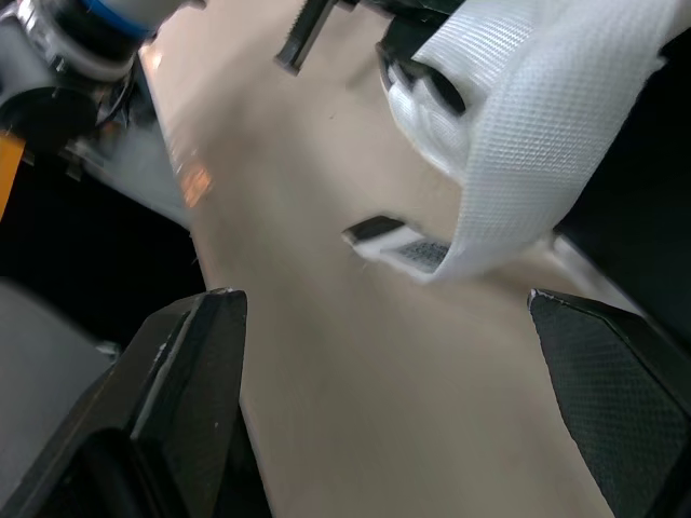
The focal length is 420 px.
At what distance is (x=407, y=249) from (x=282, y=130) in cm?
13.9

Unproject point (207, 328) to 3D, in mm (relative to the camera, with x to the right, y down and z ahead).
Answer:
(-24, 12, 72)

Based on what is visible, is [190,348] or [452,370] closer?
[190,348]

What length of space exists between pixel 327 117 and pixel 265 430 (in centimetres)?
15.5

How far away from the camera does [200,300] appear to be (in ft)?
0.25

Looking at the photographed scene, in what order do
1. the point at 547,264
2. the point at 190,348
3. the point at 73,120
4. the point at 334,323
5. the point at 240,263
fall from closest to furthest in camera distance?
the point at 190,348 → the point at 547,264 → the point at 334,323 → the point at 240,263 → the point at 73,120

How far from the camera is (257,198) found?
0.23m

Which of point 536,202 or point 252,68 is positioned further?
point 252,68

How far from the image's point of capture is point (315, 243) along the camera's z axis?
18.6cm

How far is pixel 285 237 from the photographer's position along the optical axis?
0.658 feet

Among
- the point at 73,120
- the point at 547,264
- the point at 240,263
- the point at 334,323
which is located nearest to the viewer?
the point at 547,264

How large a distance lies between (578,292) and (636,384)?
0.167 feet

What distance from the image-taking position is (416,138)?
0.529 feet

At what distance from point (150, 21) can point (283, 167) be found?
131 mm

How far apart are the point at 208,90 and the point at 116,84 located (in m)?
0.07

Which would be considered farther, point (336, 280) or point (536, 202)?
point (336, 280)

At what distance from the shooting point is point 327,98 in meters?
0.23

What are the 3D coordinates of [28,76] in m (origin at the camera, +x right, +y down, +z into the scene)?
(-0.196, -0.114, 0.256)

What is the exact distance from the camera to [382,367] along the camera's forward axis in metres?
0.14

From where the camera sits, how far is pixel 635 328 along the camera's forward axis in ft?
0.23

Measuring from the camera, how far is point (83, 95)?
279mm

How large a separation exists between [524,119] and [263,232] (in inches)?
6.01

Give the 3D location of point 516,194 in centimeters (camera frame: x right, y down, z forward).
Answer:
(3.4, -1.3, 8.5)
